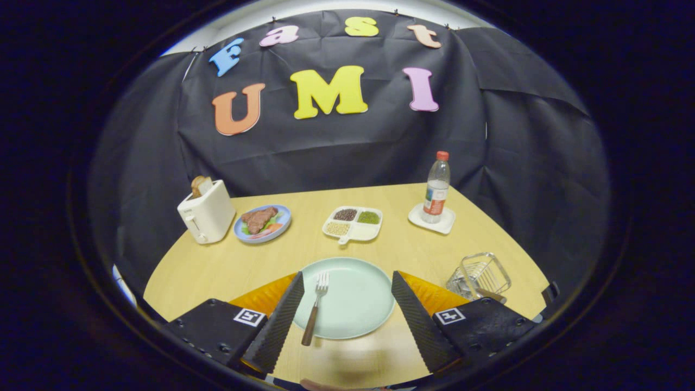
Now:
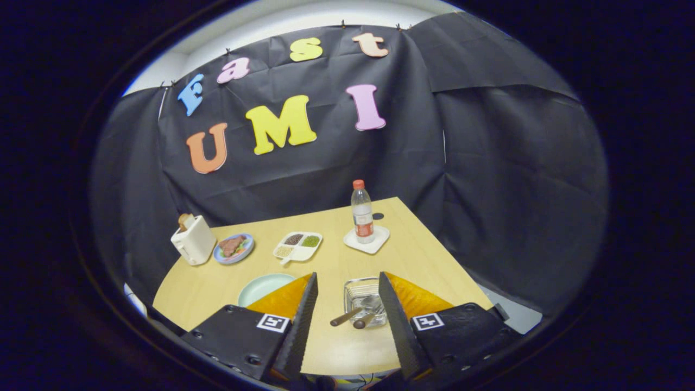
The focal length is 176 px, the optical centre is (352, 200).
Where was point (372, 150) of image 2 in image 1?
[421, 131]
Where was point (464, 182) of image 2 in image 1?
[501, 176]
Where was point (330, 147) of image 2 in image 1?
[380, 121]
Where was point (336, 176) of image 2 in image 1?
[383, 152]
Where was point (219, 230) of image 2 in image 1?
[239, 201]
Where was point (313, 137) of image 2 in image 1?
[363, 108]
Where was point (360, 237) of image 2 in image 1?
[428, 216]
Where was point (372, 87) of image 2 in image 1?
[428, 72]
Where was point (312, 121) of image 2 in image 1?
[364, 92]
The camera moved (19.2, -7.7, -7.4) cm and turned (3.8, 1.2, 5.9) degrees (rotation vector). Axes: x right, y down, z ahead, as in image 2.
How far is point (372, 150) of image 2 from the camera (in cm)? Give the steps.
In image 1: (421, 131)
Lens distortion: too large to triangulate
Depth by eye ≈ 89.0 cm
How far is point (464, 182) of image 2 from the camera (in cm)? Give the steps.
In image 1: (501, 176)
Lens distortion: too large to triangulate
Depth by eye ≈ 79.7 cm
